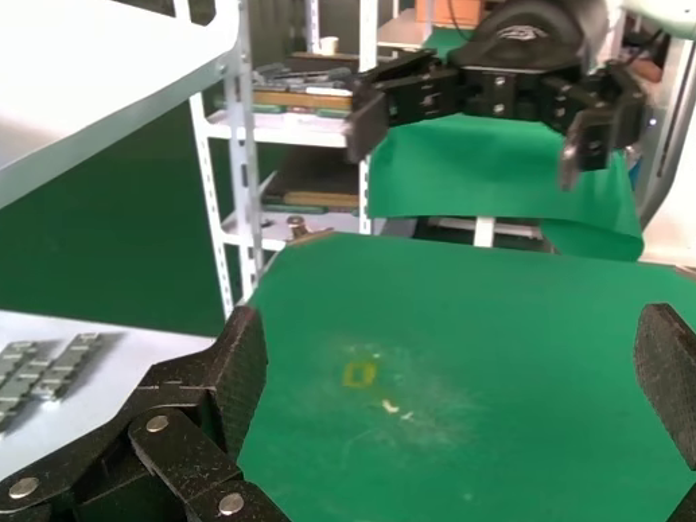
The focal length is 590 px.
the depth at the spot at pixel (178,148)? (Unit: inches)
Roughly 128.0 in.
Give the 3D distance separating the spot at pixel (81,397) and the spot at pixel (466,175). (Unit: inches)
Close to 35.2 in.
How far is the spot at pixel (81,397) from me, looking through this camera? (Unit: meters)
I'd say 0.701 m.
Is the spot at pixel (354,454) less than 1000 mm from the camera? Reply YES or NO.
YES
